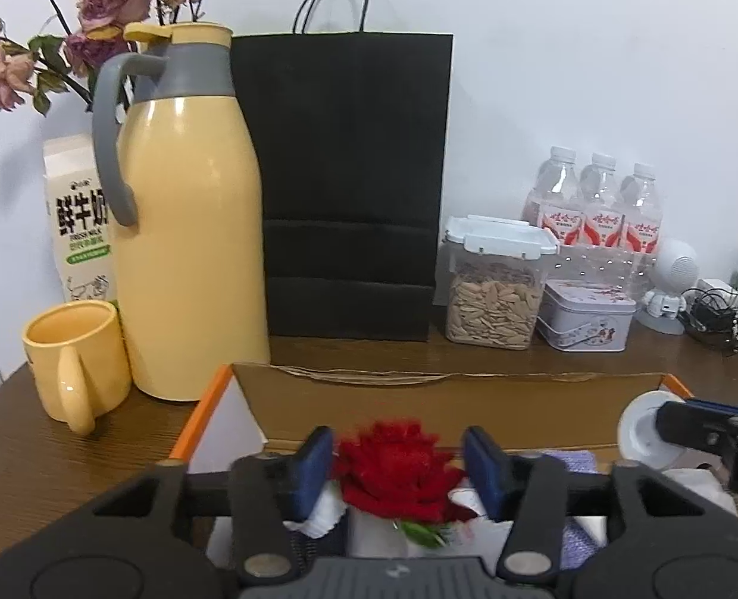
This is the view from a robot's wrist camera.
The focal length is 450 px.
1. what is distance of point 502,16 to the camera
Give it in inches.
18.0
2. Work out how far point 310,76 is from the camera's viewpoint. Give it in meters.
0.403
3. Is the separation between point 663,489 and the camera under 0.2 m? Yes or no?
yes
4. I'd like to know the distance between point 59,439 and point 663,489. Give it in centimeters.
39.5
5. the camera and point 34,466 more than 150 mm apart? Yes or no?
yes
